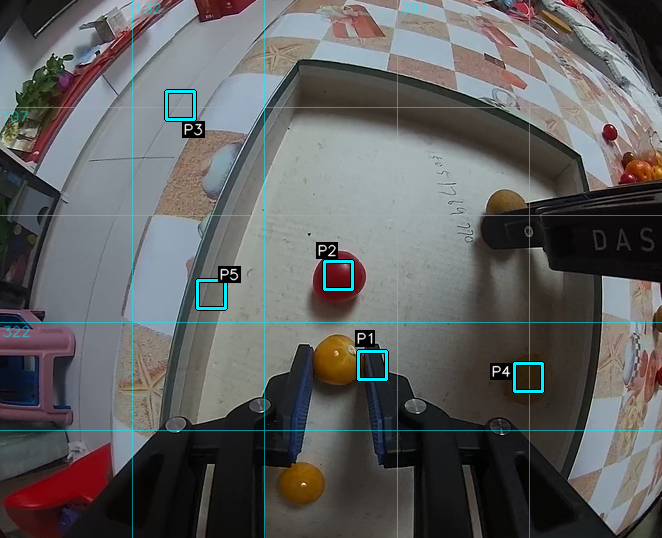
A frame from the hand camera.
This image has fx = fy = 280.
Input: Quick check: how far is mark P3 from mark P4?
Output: about 132.0cm
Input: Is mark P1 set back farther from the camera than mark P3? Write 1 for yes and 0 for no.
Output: 0
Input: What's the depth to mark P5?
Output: about 12.3cm
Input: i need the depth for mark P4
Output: about 10.6cm
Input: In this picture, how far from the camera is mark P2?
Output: about 12.0cm
